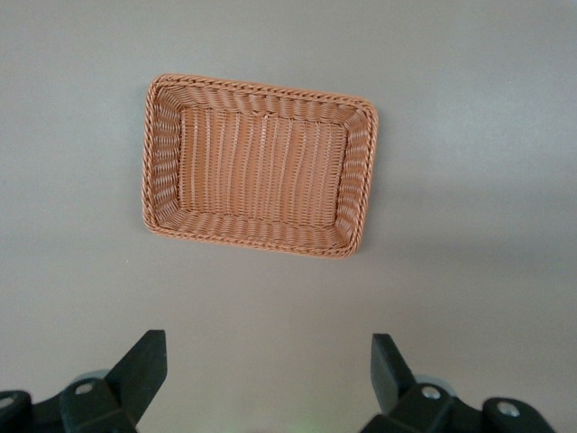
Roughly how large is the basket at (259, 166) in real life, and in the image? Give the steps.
True span ≈ 34.4 cm
Edges: (144, 151), (369, 180)
Apparent span = √((369 - 144)² + (180 - 151)²) = 227 px
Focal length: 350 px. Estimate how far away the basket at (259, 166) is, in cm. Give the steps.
Depth = focal length · true span / apparent span = 350 · 34.4 / 227 = 53.0 cm
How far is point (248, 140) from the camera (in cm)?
57.7
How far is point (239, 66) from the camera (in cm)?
55.8
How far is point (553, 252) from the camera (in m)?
0.608
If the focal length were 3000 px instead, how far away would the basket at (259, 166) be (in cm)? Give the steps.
Depth = focal length · true span / apparent span = 3000 · 34.4 / 227 = 454.6 cm
